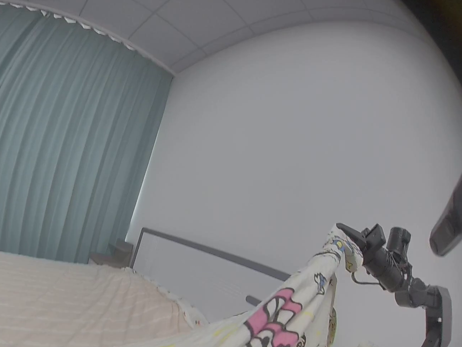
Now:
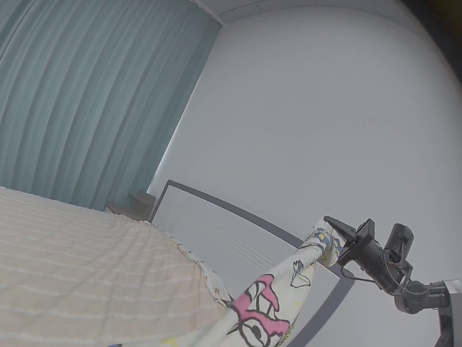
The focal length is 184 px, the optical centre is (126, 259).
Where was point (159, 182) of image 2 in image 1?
[135, 230]
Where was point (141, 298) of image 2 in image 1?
[127, 340]
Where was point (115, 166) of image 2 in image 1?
[93, 220]
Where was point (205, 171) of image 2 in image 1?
[173, 216]
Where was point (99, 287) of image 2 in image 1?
[91, 336]
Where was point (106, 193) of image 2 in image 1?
[88, 246]
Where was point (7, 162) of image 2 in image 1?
out of view
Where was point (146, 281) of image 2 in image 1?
[131, 325]
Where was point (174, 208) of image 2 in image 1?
[151, 253]
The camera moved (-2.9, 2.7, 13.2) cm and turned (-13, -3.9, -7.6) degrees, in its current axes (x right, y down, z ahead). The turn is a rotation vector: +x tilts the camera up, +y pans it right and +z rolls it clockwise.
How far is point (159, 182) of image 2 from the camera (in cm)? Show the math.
In image 1: (135, 230)
Lens distortion: small
With the camera's turn undone = (135, 230) rotated by (13, 3.9, 7.6) degrees = (156, 187)
Parallax in y = 187 - 182 = 5 px, too small to triangulate
Estimated depth ~ 170.3 cm
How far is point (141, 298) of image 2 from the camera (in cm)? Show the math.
In image 1: (127, 340)
Lens distortion: small
With the camera's turn undone = (127, 340) rotated by (13, 3.9, 7.6) degrees = (132, 294)
Parallax in x = 132 - 141 = -9 px, too small to triangulate
Estimated depth ~ 62.5 cm
